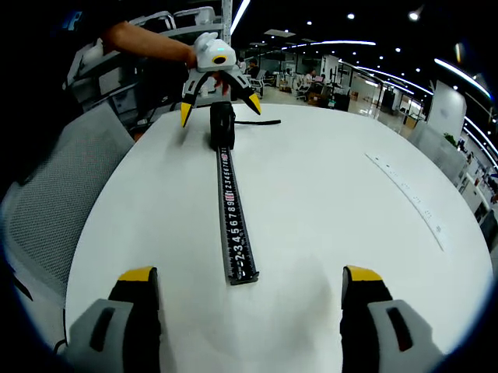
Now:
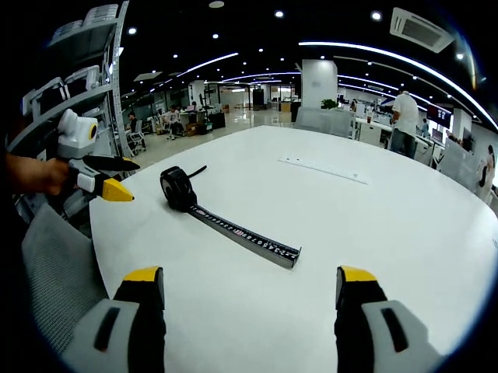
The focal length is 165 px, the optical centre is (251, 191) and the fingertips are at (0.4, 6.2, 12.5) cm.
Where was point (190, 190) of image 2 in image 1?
[229, 129]
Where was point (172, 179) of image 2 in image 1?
[220, 110]
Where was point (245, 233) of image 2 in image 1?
[234, 202]
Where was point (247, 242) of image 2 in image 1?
[223, 212]
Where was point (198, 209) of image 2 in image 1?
[225, 153]
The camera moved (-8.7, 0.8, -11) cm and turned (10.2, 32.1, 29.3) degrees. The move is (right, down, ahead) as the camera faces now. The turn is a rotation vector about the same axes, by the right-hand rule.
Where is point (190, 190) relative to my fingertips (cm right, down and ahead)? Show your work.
Same point in image 1: (229, 129)
Lens distortion: small
Without the rotation = (229, 129) rotated by (-10.2, -32.1, -29.3) degrees = (91, 197)
Disparity in x = 91 - 190 = -99 px
Pixels from centre = 91 - 251 = -160 px
Depth = (focal length * move right - pixels from centre * move ahead) / disparity = (165 * (-8.7) - (-160) * (-11)) / (-99) = (-1435.5 - 1760) / (-99) = -3195.5 / (-99) = 32.3 cm
Right of the camera ~ -12.7 cm
Down from the camera ~ -0.2 cm
Offset = (right, down, depth) - fingertips = (-12.7, -0.2, 32.3) - (0.4, 6.2, 12.5) = (-13.1, -6.4, 19.8) cm
If I closed now, would that point be between the fingertips? no
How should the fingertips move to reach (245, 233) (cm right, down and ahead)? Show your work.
Same point in image 1: (234, 202)
Lens distortion: small
Without the rotation = (234, 202) rotated by (-10.2, -32.1, -29.3) degrees = (144, 275)
Disparity in x = 144 - 245 = -101 px
Pixels from centre = 144 - 251 = -107 px
Depth = (focal length * move right - pixels from centre * move ahead) / disparity = (165 * (-8.7) - (-107) * (-11)) / (-101) = (-1435.5 - 1177) / (-101) = -2612.5 / (-101) = 25.9 cm
Right of the camera = (x - centre x) * depth / focal length = (245 - 251) * 25.9 / 165 = -0.9 cm
Down from the camera = (y - centre y) * depth / focal length = (233 - 191) * 25.9 / 165 = 6.6 cm
Offset = (right, down, depth) - fingertips = (-0.9, 6.6, 25.9) - (0.4, 6.2, 12.5) = (-1.3, 0.4, 13.4) cm
If I closed now, would that point be between the fingertips? no
